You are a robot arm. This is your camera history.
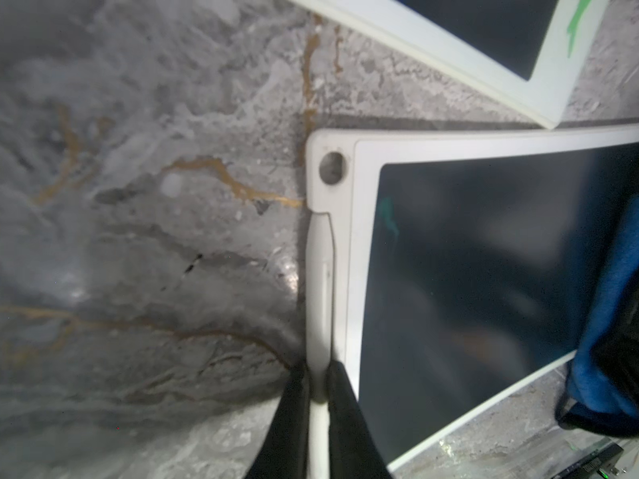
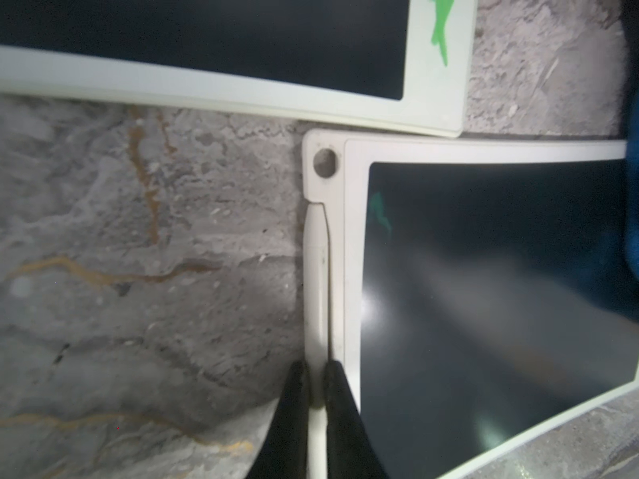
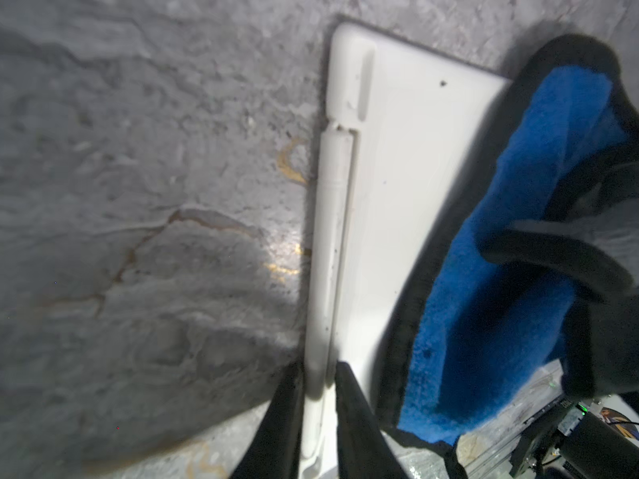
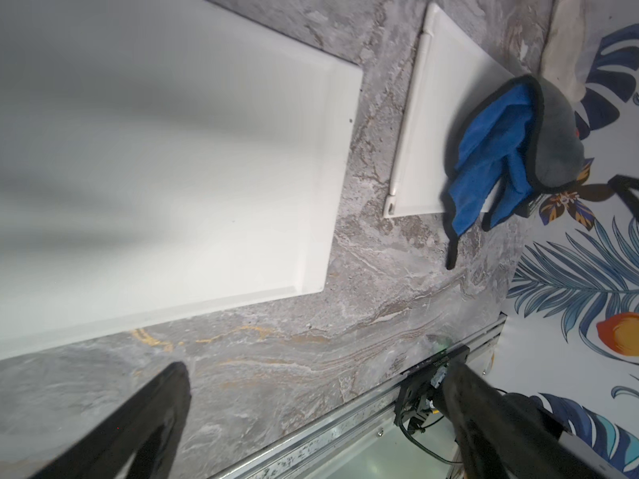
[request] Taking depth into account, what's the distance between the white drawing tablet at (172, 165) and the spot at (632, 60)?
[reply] approximately 79.3 centimetres
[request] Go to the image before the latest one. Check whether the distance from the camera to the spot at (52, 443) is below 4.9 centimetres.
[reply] no
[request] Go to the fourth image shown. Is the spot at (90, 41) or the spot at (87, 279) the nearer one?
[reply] the spot at (90, 41)
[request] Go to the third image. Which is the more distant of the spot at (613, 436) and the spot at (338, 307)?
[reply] the spot at (613, 436)
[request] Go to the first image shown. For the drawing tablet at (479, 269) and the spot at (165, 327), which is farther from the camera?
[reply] the drawing tablet at (479, 269)
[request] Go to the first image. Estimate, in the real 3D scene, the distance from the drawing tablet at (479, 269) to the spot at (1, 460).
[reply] approximately 14.7 centimetres
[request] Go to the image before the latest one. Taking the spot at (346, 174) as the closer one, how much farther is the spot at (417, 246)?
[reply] approximately 2.7 centimetres
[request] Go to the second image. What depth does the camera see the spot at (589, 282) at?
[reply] approximately 13.3 centimetres
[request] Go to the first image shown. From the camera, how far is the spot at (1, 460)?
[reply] approximately 6.2 centimetres
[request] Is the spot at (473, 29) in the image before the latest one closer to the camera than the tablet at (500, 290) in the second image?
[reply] yes
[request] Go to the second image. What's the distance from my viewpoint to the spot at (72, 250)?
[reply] approximately 6.4 centimetres
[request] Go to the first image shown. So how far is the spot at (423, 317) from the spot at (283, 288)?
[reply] approximately 5.9 centimetres
